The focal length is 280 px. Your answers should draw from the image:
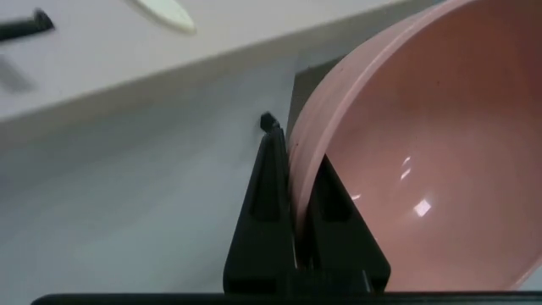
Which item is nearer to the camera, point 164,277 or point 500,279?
point 500,279

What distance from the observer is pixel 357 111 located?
138 millimetres

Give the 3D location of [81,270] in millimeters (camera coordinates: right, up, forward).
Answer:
(-199, -121, 292)

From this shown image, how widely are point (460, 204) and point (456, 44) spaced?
92mm

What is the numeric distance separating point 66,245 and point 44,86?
15.7 cm

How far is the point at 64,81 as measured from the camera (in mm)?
184

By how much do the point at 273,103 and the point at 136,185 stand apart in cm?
16.8

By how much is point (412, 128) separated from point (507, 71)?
4.7 cm

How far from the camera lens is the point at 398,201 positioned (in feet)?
0.534

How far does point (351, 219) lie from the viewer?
8.1 centimetres

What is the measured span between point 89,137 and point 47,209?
0.074 metres

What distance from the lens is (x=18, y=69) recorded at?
190 mm

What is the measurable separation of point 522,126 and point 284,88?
219mm

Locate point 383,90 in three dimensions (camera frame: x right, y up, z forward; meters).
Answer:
(0.055, 0.032, 0.135)

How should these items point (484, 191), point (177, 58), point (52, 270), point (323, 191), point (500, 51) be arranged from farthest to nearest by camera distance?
point (52, 270) → point (177, 58) → point (484, 191) → point (500, 51) → point (323, 191)

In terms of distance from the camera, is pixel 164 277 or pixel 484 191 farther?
pixel 164 277

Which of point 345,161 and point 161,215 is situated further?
point 161,215

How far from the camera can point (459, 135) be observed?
0.154m

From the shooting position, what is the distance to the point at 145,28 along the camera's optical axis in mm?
245

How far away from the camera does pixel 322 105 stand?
0.096m

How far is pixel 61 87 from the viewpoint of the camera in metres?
0.179

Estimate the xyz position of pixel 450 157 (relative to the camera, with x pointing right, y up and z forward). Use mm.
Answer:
(104, -1, 158)

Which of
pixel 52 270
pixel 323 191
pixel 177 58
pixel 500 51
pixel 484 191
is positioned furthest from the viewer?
pixel 52 270
